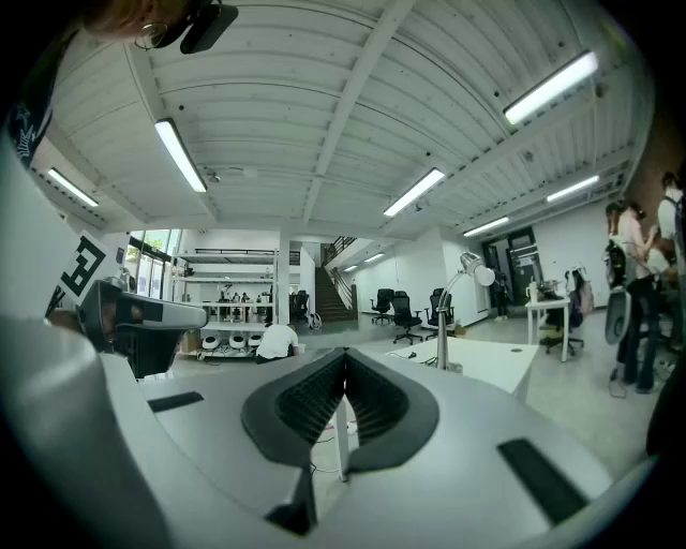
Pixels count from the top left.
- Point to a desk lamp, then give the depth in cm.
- (x=442, y=321), 51 centimeters
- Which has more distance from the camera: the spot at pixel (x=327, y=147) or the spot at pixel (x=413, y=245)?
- the spot at pixel (x=413, y=245)
